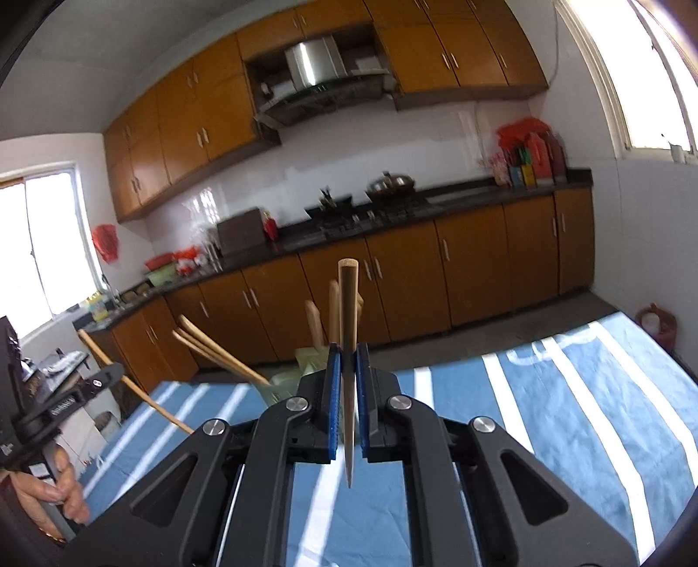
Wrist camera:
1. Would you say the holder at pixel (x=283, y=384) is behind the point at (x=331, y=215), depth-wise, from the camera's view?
no
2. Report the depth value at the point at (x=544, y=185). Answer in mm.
1275mm
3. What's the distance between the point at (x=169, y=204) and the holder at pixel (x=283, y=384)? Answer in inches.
96.7in
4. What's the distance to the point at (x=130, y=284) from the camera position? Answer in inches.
71.2in
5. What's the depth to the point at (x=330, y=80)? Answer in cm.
118.2cm
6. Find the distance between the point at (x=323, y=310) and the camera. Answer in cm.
153.8cm
